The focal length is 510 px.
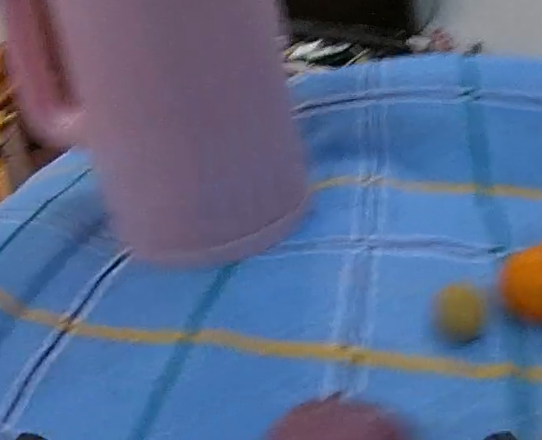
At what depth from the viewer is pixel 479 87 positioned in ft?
1.155

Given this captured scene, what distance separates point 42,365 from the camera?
233 millimetres

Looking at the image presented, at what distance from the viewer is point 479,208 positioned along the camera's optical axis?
0.969 feet

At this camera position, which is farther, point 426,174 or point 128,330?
point 426,174

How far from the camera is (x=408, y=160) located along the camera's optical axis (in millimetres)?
348

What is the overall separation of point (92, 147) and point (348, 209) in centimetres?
16.3

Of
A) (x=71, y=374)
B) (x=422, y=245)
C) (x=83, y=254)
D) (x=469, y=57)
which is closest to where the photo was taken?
(x=71, y=374)

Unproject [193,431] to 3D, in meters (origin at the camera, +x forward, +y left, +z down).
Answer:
(0.190, 0.032, 0.086)

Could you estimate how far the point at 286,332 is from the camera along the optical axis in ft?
0.761

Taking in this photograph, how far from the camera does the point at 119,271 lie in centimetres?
30.1

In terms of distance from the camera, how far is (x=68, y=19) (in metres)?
0.236

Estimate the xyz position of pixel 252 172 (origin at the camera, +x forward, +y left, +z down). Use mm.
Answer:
(282, 10, -27)

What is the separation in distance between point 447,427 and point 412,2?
67.62 inches

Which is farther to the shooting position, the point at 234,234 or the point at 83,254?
the point at 83,254

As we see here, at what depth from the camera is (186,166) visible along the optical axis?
0.879 feet

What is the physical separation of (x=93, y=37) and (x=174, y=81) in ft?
0.162

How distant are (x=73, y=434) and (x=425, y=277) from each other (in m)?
0.188

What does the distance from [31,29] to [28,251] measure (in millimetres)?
148

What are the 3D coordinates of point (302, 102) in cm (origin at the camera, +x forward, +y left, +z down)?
(40.2, -2.6, -9.6)

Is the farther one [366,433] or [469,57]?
[469,57]

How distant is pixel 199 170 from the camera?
0.270 meters

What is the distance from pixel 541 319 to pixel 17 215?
33.8 cm

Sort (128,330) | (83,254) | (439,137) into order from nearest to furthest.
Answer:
(128,330)
(83,254)
(439,137)
